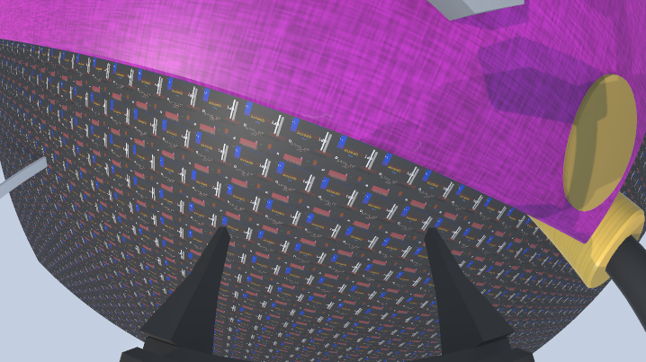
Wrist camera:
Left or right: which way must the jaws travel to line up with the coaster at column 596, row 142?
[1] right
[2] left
[1] right
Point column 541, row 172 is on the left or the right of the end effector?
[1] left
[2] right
[2] right
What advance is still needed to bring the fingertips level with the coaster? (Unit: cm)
1.2 cm
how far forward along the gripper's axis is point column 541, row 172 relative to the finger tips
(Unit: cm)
1.3 cm
